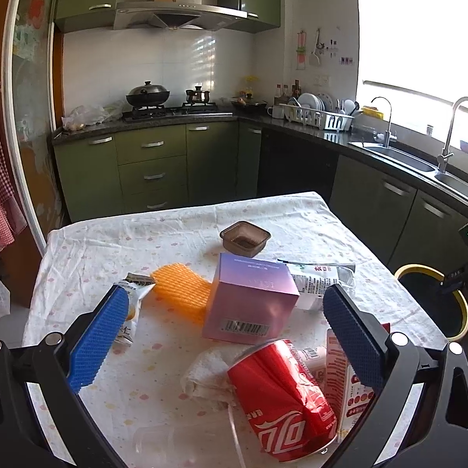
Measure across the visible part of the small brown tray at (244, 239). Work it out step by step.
Real size ≈ 7.5 cm
Endpoints: (224, 229), (263, 248)
Size in pixels = √((263 - 224)² + (248 - 229)²) = 43 px
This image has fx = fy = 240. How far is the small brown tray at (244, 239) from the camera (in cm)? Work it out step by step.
Depth = focal length · real size / size in pixels = 240 · 7.5 / 43 = 41.9 cm
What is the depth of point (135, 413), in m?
0.169
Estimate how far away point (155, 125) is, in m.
1.363
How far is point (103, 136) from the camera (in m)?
1.249
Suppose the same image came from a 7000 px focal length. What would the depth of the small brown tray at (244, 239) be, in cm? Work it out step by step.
Depth = focal length · real size / size in pixels = 7000 · 7.5 / 43 = 1220.9 cm
